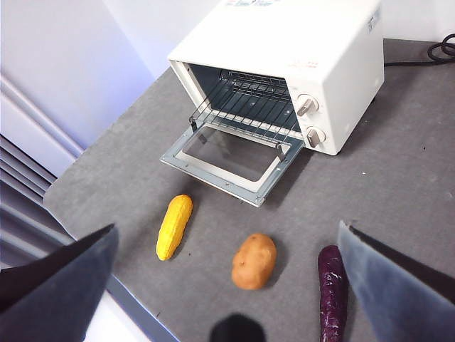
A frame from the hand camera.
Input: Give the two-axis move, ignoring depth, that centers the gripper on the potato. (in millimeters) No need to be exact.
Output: 33 mm right / 237 mm down
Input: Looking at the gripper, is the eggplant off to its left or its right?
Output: right
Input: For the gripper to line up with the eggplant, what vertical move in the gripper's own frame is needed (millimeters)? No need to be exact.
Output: 244 mm down
